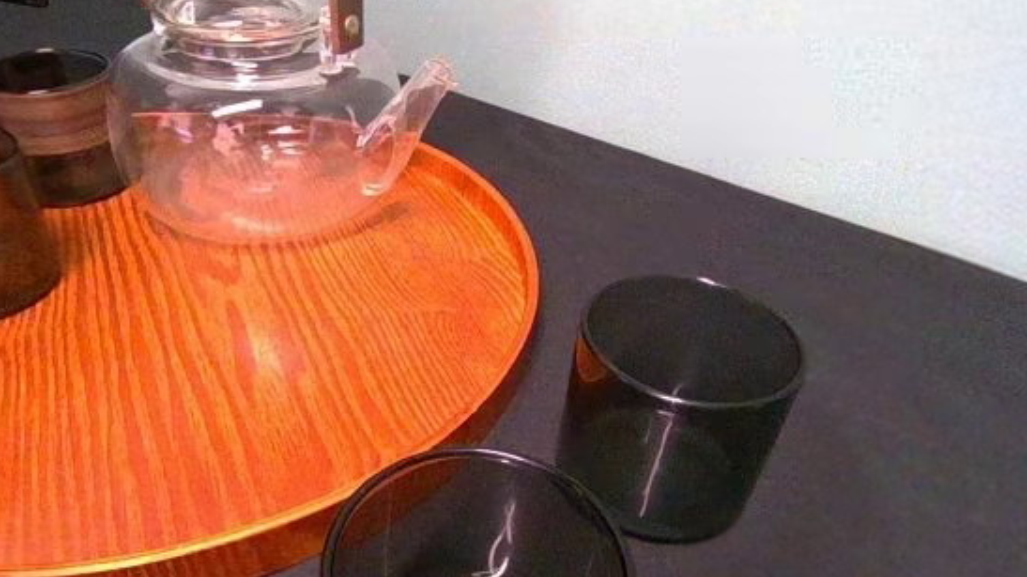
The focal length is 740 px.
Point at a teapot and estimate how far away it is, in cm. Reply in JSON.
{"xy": [260, 119], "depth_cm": 31.5}
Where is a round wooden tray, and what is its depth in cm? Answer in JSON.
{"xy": [151, 438], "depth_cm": 25.3}
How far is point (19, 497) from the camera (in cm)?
23.1
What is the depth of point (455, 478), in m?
0.188
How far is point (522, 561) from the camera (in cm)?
19.5
